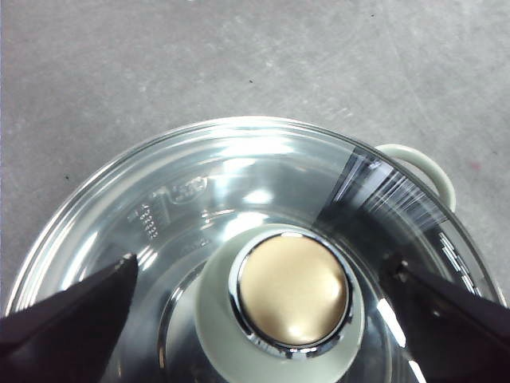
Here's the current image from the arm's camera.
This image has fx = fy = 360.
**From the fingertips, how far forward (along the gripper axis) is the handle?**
approx. 0.140 metres

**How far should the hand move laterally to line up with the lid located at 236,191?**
left by 0.017 metres

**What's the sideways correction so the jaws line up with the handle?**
right by 0.101 metres

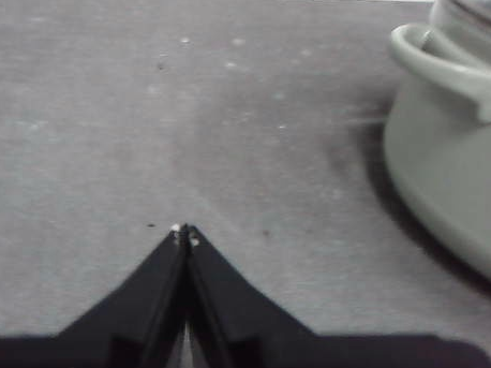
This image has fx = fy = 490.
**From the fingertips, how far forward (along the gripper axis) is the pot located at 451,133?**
approx. 0.133 metres

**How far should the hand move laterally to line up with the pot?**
right by 0.143 metres

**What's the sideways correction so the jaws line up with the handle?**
right by 0.139 metres

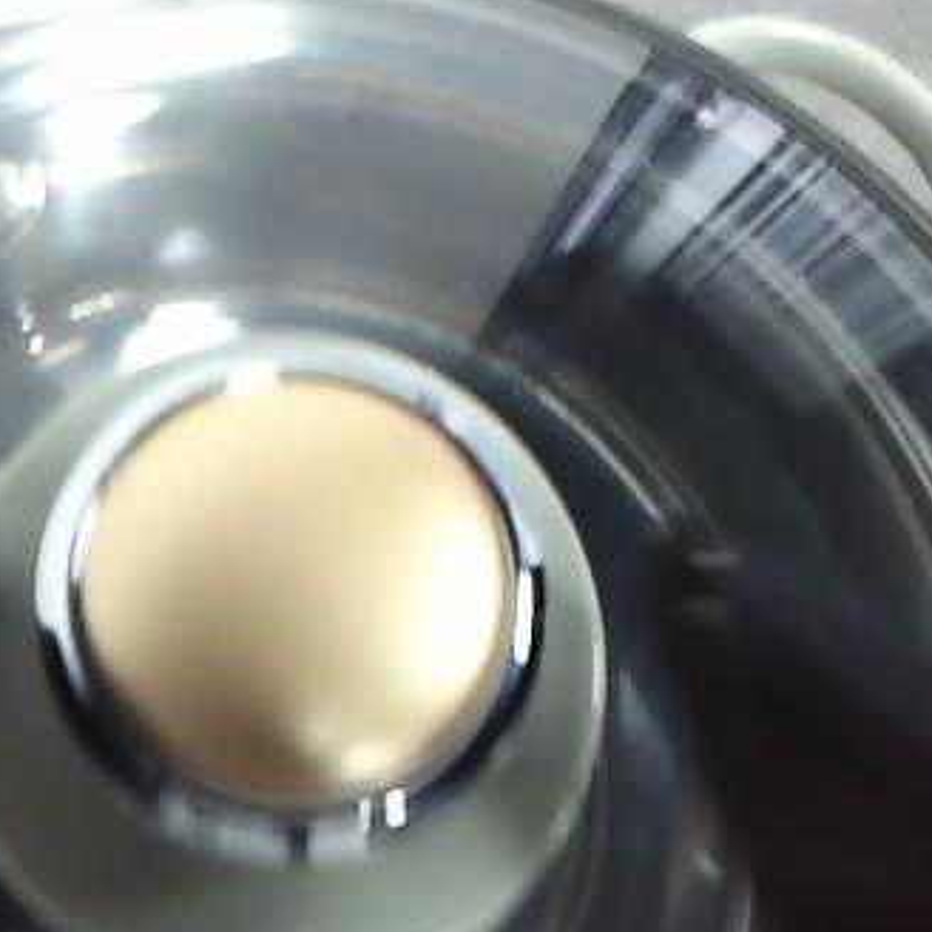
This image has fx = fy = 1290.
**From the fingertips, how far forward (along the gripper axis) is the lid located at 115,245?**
approx. 0.088 metres

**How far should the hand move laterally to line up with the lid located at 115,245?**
left by 0.033 metres

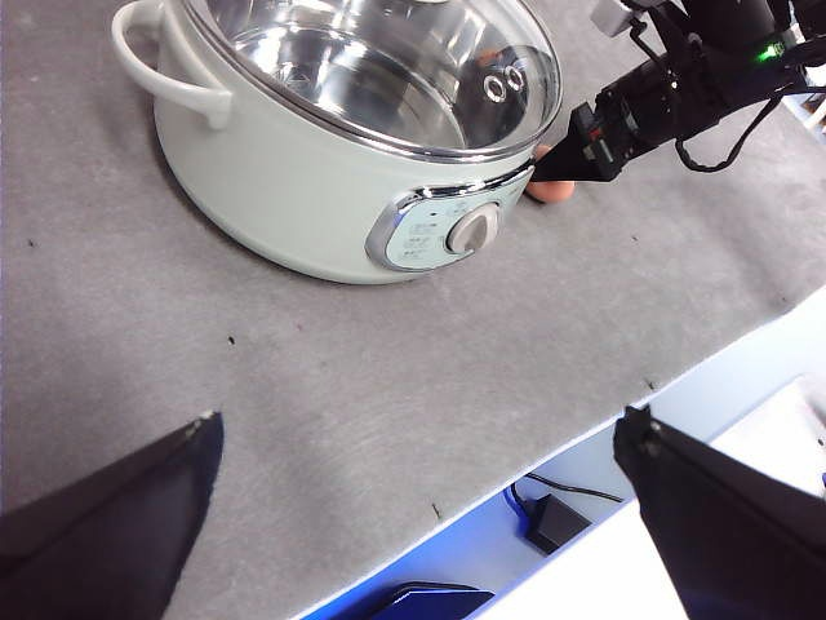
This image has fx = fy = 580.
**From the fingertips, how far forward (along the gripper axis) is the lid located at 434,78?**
approx. 0.370 metres

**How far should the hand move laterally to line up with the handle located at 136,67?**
left by 0.132 metres

